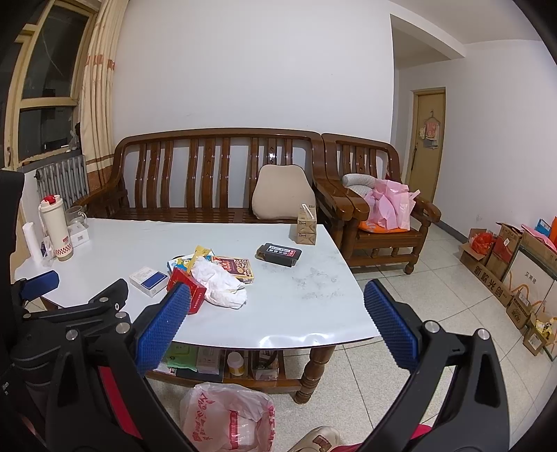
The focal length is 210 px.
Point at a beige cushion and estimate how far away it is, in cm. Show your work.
Position in the image: (281, 190)
Endpoints: (253, 192), (313, 192)
Size in pixels = 313 - 253 = 60 px
Physical size: about 38.9 cm
Distance from the camera = focal length * physical size / size in pixels = 210 * 38.9 / 60 = 136.2 cm
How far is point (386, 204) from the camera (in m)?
1.17
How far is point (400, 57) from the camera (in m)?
2.30
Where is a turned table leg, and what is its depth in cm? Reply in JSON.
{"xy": [320, 355], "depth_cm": 43.1}
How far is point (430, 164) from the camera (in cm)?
247.5
